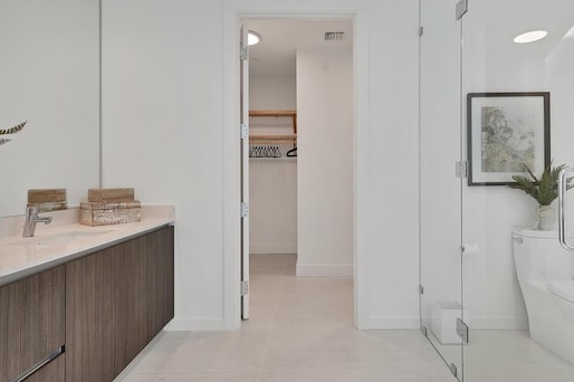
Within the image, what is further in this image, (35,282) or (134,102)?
(134,102)

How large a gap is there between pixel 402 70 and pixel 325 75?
1.85 meters

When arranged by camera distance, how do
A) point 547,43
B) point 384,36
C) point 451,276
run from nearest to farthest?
1. point 547,43
2. point 451,276
3. point 384,36

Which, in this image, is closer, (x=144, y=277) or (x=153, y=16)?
(x=144, y=277)

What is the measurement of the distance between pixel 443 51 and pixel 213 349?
2.32 meters

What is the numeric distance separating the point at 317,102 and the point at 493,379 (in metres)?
3.43

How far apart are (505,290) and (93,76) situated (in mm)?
2836

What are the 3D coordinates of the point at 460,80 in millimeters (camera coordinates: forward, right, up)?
(2116, 924, 585)

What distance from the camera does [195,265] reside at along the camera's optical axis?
9.84ft

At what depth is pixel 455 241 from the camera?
221cm

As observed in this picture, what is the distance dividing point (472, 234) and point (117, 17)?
276 centimetres

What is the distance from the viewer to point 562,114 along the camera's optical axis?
1.30 m

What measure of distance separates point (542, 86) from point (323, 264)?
3488mm

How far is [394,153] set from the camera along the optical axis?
114 inches

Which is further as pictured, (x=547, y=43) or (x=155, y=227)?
(x=155, y=227)

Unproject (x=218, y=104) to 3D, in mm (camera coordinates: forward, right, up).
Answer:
(2962, -492, 625)

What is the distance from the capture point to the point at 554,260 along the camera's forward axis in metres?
1.35

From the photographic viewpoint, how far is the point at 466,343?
2103 mm

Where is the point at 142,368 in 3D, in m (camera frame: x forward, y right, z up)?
(2.43, -0.83, -1.02)

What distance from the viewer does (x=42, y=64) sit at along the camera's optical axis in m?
2.40

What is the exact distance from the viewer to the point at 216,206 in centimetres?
298

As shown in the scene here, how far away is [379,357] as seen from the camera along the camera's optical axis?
8.10 ft

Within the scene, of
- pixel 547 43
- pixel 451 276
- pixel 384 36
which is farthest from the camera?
pixel 384 36
